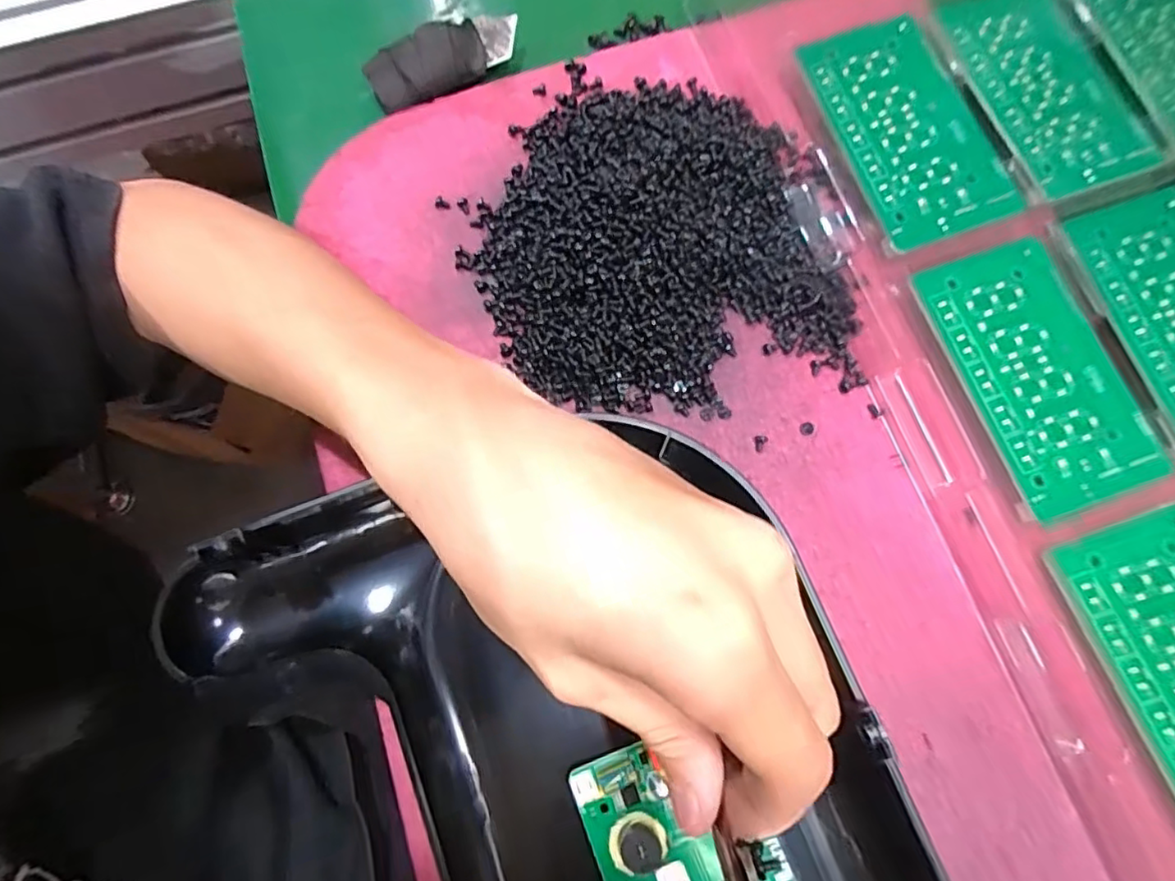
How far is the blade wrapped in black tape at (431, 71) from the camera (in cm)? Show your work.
Edges: (368, 85), (517, 27)
Real span ~ 7.4 cm
Span in the image = sqrt((517 - 368)**2 + (85 - 27)**2) = 160 px
Focal length ~ 610 px
Depth = focal length * real span / span in the image = 610 * 7.4 / 160 = 28.2 cm
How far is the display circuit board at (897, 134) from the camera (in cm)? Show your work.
Edges: (854, 28), (961, 232)
Real span ~ 9.8 cm
Span in the image = sqrt((961 - 854)**2 + (232 - 28)**2) = 230 px
Depth = focal length * real span / span in the image = 610 * 9.8 / 230 = 26.0 cm
